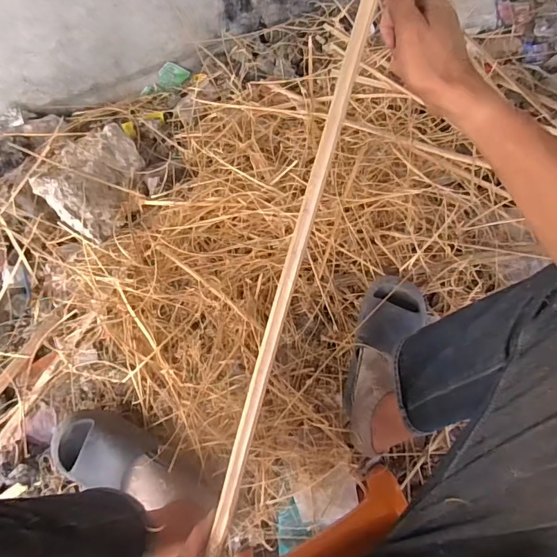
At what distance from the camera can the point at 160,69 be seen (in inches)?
39.46

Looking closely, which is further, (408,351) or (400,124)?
(400,124)

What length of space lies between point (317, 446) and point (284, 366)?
0.501 ft

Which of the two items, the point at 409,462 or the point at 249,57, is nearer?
the point at 409,462

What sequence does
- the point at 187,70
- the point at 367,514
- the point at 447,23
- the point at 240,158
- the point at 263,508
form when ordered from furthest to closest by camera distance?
1. the point at 187,70
2. the point at 240,158
3. the point at 263,508
4. the point at 367,514
5. the point at 447,23

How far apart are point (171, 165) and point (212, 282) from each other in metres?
0.28

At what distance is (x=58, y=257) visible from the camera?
0.89 metres

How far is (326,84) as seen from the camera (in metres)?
0.97

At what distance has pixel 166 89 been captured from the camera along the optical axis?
104.0 cm

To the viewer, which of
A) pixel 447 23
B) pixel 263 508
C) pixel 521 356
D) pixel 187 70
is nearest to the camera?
pixel 447 23

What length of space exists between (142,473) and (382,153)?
30.47 inches

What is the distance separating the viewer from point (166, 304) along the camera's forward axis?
2.717 ft

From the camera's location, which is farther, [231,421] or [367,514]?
[231,421]

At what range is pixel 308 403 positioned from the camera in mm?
792

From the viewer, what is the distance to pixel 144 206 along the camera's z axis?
88.4 centimetres

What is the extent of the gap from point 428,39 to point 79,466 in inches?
30.42

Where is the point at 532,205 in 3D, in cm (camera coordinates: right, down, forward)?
(21.3, -6.2, 35.4)

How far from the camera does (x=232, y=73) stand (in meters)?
0.99

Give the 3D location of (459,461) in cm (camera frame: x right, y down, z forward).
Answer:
(19.3, 19.6, 46.1)

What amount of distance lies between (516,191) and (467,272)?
49.1 cm

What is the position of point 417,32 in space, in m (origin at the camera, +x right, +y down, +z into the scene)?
(0.120, -0.212, 0.360)

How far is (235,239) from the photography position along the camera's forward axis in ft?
2.84

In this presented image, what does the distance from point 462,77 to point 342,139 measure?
589 mm
